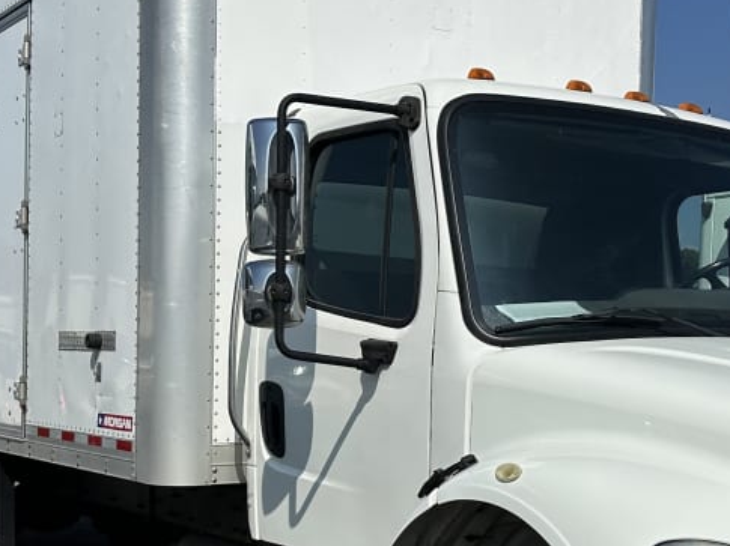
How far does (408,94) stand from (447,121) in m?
0.17

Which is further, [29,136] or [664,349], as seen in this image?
[29,136]

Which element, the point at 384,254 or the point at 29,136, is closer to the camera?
the point at 384,254

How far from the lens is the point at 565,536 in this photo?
126 inches

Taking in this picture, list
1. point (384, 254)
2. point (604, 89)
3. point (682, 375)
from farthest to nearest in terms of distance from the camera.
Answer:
point (604, 89), point (384, 254), point (682, 375)

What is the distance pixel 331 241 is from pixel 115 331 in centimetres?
121

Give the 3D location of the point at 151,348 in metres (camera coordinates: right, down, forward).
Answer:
(-0.79, 0.28, 5.06)

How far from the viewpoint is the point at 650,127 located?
460 cm

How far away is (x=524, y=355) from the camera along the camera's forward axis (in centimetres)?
386

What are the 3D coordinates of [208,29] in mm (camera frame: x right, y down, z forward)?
(-574, -896, 5123)

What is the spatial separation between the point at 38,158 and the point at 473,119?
102 inches

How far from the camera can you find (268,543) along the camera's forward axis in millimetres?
4874

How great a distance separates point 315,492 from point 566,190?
1343 mm

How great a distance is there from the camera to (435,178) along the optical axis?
4150 mm

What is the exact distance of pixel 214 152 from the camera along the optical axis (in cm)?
512

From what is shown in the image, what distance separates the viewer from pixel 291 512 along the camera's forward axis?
473 centimetres

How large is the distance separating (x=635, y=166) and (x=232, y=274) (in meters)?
1.58

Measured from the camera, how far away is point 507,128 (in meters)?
4.32

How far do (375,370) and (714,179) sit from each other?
1.38 m

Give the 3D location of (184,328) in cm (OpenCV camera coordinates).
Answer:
(-66, 21, 502)

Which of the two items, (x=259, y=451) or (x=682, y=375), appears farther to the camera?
(x=259, y=451)

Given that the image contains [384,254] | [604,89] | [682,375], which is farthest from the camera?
[604,89]

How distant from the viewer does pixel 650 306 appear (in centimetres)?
410
